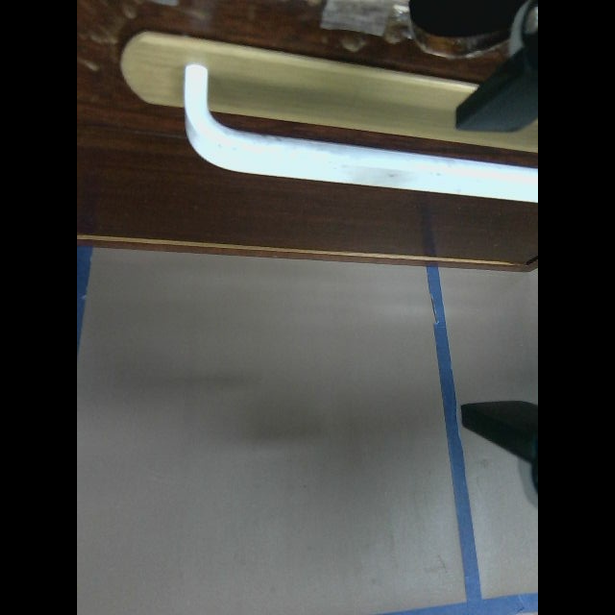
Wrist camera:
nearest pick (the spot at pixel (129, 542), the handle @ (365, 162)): The handle @ (365, 162).
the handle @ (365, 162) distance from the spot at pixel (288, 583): 9 inches.
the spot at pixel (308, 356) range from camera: 12 inches.
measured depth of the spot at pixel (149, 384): 11 inches.
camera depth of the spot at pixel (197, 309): 11 inches.
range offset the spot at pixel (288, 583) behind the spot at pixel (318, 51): 4 inches.
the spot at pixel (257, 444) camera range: 11 inches.
